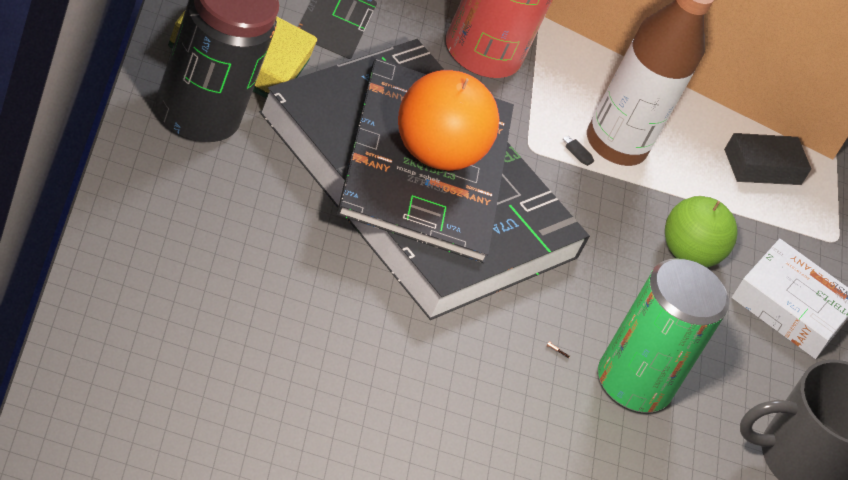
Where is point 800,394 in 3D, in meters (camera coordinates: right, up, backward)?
(0.296, -0.122, -1.910)

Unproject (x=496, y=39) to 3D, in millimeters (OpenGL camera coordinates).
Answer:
(63, 175, -2115)

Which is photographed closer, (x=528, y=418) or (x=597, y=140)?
(x=528, y=418)

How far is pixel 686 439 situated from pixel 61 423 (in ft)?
1.67

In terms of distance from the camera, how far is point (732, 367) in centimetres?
201.4

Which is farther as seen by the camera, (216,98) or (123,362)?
(216,98)

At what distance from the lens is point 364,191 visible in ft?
6.42

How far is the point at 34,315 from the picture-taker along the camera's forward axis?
1821 mm

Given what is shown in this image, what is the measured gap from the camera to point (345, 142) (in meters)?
2.00

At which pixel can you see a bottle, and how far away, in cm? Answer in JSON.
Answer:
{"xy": [649, 82], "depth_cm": 206.3}

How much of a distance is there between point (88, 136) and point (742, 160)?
1.22 m

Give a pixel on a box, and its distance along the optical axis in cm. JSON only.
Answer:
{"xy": [795, 298], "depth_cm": 205.3}

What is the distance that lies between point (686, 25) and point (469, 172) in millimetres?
221

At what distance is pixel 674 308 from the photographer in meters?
1.86

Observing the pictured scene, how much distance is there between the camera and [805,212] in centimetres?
217.0

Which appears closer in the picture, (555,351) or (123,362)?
(123,362)

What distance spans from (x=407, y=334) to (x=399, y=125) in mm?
176

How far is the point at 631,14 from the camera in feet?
7.22

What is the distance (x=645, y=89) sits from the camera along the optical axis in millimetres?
2069
